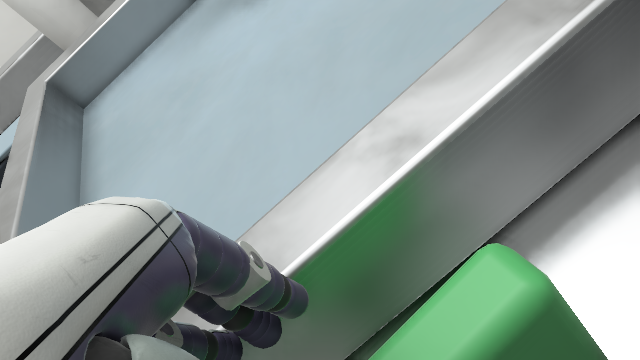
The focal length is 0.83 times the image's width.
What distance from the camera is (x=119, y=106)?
0.75 m

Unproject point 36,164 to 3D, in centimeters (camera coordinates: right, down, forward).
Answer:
(-32.4, -1.8, 61.3)

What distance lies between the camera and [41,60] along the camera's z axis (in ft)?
3.56

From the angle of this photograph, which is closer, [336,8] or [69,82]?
[336,8]

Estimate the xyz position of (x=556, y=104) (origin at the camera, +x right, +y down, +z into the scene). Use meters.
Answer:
(0.106, -0.034, 0.241)

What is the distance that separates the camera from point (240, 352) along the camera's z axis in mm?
205

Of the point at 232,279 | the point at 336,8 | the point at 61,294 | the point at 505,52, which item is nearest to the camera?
the point at 61,294

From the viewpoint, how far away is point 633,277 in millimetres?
225

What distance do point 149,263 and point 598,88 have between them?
0.22 metres

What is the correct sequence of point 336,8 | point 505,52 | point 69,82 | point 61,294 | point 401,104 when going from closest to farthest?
point 61,294, point 505,52, point 401,104, point 336,8, point 69,82

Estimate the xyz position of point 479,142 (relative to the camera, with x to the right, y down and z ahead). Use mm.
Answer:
(70, -17, 237)

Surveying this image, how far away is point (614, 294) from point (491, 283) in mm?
99

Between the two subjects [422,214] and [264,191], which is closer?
[422,214]

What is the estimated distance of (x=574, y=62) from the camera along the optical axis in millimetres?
232

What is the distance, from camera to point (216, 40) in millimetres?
667

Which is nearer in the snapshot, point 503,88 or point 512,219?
point 503,88

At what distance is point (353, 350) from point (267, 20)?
42.8 centimetres

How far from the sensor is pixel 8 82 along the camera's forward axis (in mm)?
1086

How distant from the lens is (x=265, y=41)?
576 millimetres

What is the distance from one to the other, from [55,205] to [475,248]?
1.578 ft

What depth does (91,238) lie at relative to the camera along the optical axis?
0.309 feet

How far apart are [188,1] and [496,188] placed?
68.6cm

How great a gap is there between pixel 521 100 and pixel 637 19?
0.06 m
